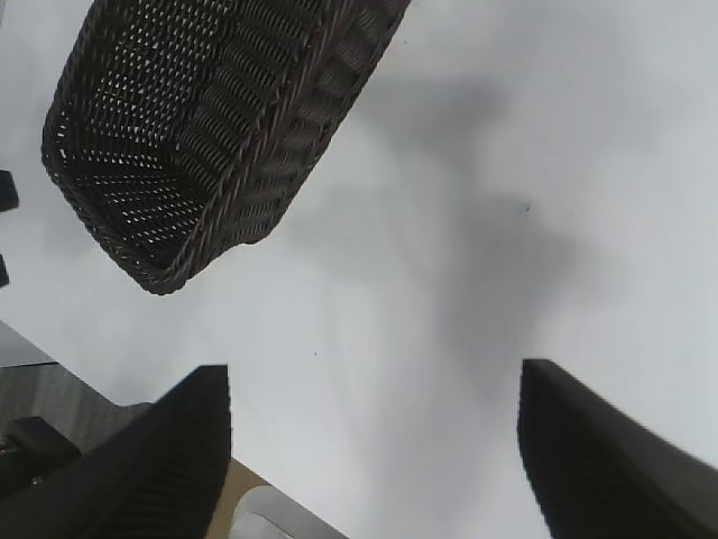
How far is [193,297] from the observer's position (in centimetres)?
45.1

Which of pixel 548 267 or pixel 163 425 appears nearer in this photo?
pixel 163 425

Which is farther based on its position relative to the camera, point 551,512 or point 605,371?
point 605,371

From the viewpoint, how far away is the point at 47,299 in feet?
1.748

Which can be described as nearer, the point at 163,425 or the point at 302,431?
the point at 163,425

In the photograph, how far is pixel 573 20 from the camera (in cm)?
33.9

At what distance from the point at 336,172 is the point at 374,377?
0.144 metres

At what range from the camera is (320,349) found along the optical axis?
391 millimetres

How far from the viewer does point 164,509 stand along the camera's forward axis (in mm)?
87

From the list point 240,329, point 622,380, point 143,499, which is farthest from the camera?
point 240,329

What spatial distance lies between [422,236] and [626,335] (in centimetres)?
13.0

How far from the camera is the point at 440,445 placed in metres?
0.344

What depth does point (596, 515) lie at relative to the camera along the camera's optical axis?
3.44 inches

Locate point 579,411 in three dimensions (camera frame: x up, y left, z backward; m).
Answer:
(-0.025, -0.035, -0.095)

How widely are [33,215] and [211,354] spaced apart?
26.3cm

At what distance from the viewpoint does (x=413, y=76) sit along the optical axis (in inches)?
15.15

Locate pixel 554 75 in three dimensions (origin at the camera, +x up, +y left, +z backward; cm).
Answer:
(10.7, -11.3, -34.1)

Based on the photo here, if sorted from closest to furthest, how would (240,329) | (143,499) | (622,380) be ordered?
(143,499) < (622,380) < (240,329)

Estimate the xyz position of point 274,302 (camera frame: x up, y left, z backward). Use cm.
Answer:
(-3.3, 6.4, -41.4)

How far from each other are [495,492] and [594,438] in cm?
26.4

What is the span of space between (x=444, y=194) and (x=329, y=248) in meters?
0.089

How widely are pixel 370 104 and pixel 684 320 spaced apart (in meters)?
0.233

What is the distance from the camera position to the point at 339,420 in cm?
37.8
